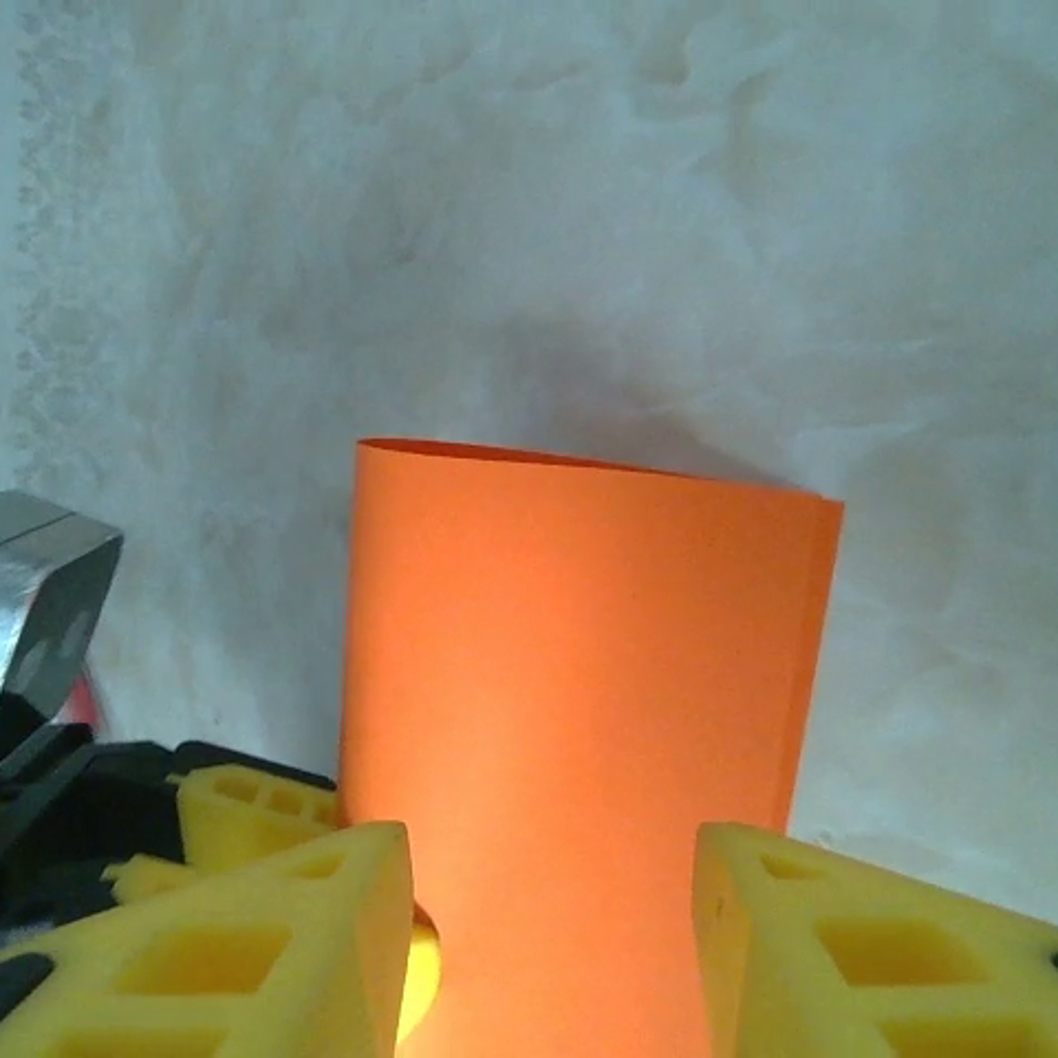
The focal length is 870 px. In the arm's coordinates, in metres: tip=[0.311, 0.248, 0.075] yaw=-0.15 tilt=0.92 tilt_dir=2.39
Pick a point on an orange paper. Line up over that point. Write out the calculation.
Orange paper: pixel (585, 638)
Spot straight below the gripper: (856, 762)
Gap right in the image ≈ -0.035 m
Gap up in the image ≈ 0.019 m
Image right, in the arm's axes = (cos(yaw), sin(yaw)) = (cos(-0.15), sin(-0.15)) = (0.989, -0.149)
Image up, in the arm's axes = (-sin(yaw), cos(yaw)) = (0.149, 0.989)
Move = gap right × image right + gap up × image up = -0.035 × (0.989, -0.149) + 0.019 × (0.149, 0.989) = (-0.032, 0.024) m
Goal = tip + move = (0.311, 0.248) + (-0.032, 0.024) = (0.279, 0.272) m
Distance to move = √((-0.032)² + 0.024²) = 0.040 m
Lined up to begin with (within 0.02 m)? 0.040 ≥ 0.02, so no
